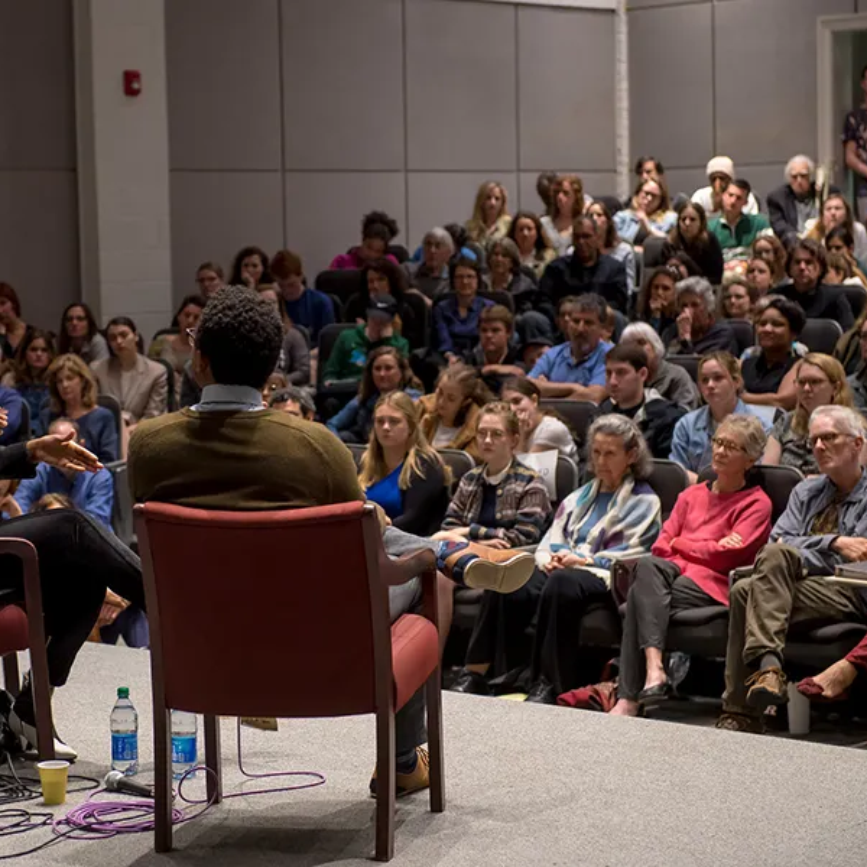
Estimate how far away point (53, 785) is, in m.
3.992
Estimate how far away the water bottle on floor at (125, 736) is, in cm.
419.9
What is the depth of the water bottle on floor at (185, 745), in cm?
429.3
